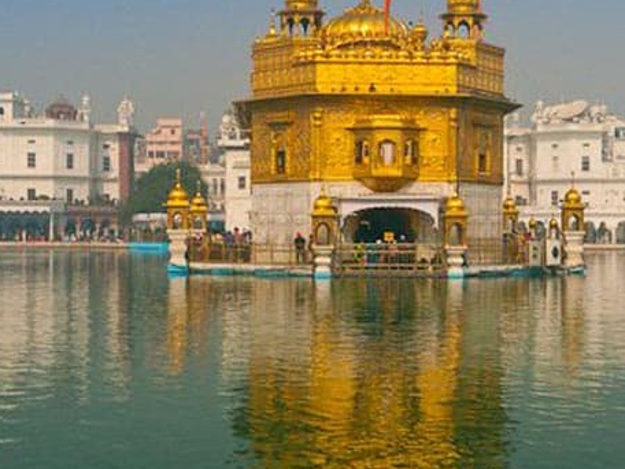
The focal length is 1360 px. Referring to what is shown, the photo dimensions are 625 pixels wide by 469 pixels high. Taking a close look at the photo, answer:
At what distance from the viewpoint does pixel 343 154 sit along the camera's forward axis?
159ft

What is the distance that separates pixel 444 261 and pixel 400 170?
3824 mm

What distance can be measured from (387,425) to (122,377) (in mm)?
5456

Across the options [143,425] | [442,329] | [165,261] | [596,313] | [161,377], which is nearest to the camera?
[143,425]

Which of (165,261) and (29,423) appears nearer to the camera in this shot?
(29,423)

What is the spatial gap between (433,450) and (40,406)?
5.44 meters

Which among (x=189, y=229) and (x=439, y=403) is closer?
(x=439, y=403)

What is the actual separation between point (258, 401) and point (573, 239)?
3611 centimetres

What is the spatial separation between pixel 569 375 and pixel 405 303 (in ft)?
44.2

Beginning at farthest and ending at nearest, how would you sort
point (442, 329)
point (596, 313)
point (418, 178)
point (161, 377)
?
1. point (418, 178)
2. point (596, 313)
3. point (442, 329)
4. point (161, 377)

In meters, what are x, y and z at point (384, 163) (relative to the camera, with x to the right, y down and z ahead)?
(2.52, -2.47, 47.38)

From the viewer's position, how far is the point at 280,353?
21.9 meters

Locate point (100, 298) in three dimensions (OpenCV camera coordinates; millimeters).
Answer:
(-5644, 1703, 36642)

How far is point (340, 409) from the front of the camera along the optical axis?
1620 cm

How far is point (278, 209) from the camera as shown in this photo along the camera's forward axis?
165ft

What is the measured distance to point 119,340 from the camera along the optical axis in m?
24.3

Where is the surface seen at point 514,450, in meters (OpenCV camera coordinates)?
(2.06, 2.21, 13.76)

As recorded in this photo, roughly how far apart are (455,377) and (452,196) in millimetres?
28752

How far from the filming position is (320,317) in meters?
28.7

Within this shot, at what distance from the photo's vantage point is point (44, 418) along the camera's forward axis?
15830 millimetres

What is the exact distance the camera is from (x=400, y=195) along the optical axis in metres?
47.7

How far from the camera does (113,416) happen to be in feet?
52.6

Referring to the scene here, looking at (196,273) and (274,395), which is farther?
(196,273)
